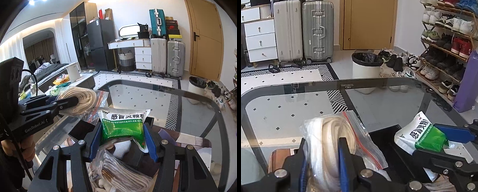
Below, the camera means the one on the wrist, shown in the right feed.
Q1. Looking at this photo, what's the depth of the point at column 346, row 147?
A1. 10 centimeters

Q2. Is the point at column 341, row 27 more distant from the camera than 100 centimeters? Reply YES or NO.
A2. YES

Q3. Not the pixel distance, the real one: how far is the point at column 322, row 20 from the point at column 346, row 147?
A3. 171 centimeters

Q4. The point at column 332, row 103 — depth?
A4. 44 centimeters

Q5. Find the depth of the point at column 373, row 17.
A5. 224 centimeters

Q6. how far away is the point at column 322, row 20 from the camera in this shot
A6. 154 centimeters

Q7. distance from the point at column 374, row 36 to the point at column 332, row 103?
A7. 222 centimeters

